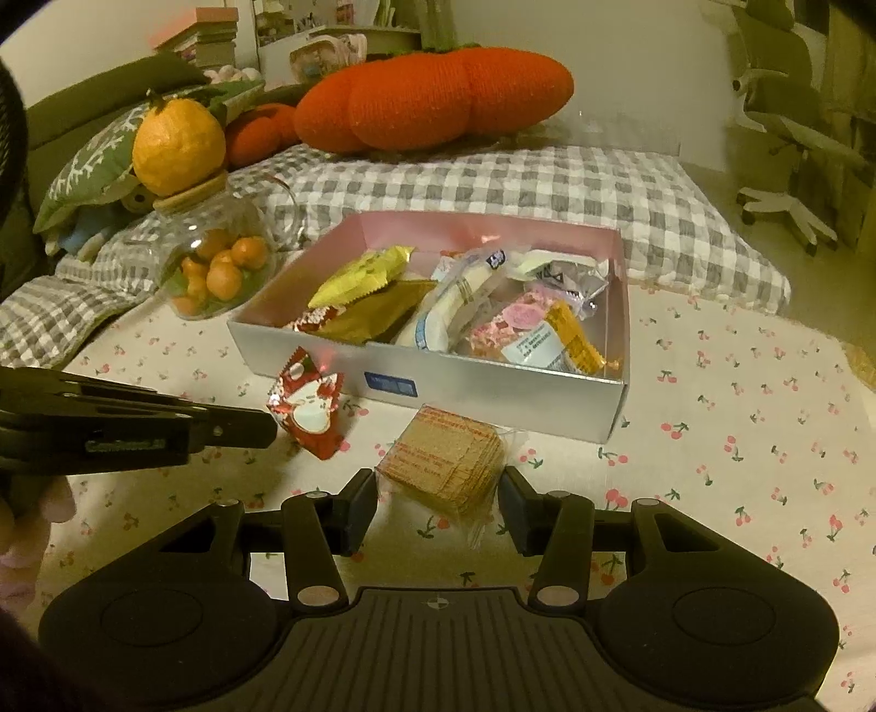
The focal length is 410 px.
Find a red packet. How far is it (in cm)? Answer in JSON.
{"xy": [302, 398], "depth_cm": 21.5}
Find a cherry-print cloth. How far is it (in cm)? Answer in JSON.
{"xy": [743, 424], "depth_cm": 20.3}
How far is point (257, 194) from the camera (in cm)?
41.0
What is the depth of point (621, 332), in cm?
21.5
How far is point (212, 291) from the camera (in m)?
0.348
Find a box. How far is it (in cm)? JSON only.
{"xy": [576, 406], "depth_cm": 19.5}
